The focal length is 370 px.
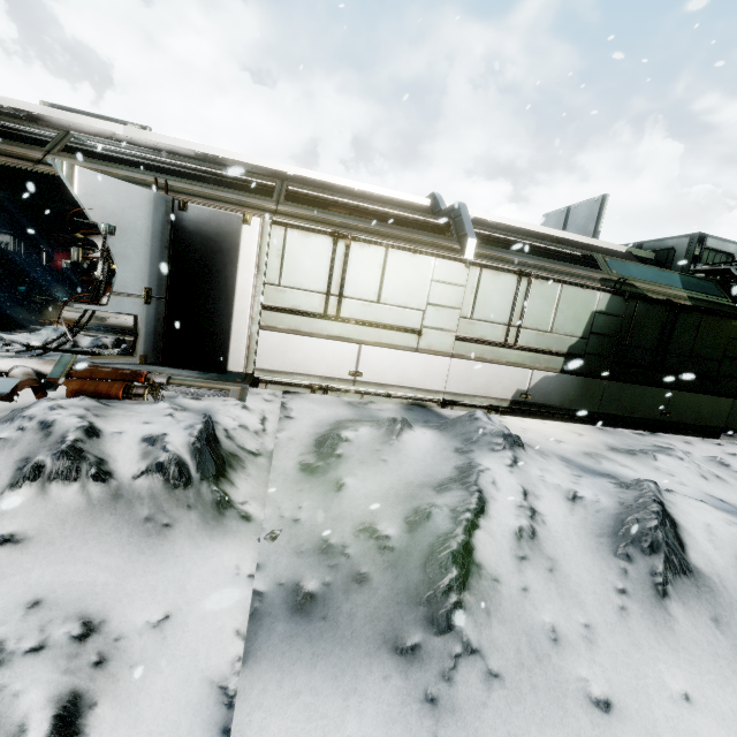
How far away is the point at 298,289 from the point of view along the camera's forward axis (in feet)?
21.0

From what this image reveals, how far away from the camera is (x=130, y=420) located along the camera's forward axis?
377 centimetres

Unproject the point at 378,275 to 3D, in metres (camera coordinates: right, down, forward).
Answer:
(0.18, -1.66, 6.60)

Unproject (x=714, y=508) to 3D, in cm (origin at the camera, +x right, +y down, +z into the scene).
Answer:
(436, 176, 464)

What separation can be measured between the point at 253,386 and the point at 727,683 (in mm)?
6411

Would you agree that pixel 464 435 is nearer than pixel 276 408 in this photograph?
Yes

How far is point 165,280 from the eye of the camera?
6016mm

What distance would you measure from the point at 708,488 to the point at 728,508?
29.4 inches

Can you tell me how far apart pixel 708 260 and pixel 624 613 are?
443 inches

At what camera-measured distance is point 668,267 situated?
10641mm

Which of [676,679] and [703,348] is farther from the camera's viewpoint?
[703,348]

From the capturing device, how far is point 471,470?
4.16m

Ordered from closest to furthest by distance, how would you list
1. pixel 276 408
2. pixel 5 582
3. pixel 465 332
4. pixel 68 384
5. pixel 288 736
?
pixel 288 736 → pixel 5 582 → pixel 68 384 → pixel 276 408 → pixel 465 332

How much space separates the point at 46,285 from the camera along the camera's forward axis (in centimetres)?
1330

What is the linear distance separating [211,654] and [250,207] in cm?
620

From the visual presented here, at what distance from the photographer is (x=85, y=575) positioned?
8.57 feet

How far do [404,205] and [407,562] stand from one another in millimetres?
8163

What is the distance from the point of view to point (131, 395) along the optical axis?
466cm

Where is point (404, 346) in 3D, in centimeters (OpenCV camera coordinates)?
(68, -42, 694)

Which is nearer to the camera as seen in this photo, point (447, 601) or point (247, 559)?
point (447, 601)

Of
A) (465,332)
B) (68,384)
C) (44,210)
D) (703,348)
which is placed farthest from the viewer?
(44,210)

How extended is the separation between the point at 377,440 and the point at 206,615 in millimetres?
2616

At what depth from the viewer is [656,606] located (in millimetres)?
3195
